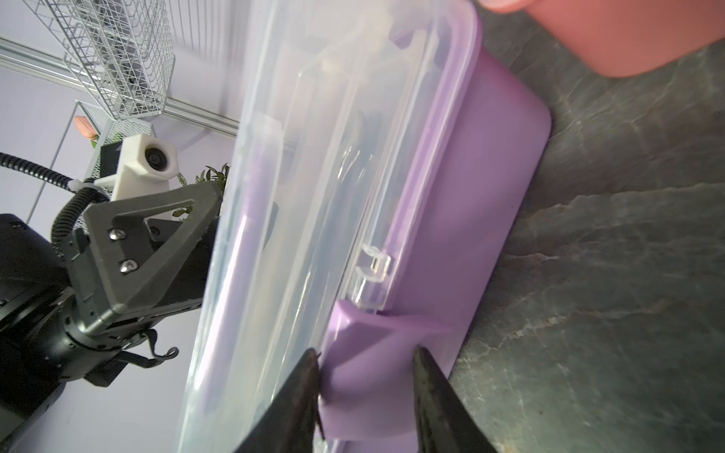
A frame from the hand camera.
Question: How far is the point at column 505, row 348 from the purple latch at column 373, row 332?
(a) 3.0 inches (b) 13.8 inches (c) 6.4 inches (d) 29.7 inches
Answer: (a) 3.0 inches

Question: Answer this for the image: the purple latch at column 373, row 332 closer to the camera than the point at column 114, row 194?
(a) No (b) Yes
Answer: (b) Yes

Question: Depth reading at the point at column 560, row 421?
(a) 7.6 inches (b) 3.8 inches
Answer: (b) 3.8 inches

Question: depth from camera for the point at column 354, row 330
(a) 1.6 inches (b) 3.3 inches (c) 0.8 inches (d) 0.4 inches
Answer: (b) 3.3 inches

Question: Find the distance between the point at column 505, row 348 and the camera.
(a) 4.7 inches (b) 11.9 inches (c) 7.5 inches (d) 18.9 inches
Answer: (a) 4.7 inches

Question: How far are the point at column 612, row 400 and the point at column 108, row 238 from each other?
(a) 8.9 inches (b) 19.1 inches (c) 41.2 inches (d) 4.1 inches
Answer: (a) 8.9 inches

